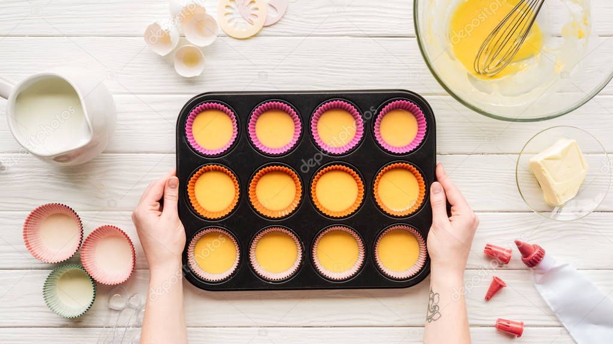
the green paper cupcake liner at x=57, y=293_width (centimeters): 7.0
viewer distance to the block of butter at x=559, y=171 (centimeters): 68.4
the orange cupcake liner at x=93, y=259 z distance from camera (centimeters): 69.4
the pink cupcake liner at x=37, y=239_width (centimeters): 7.7
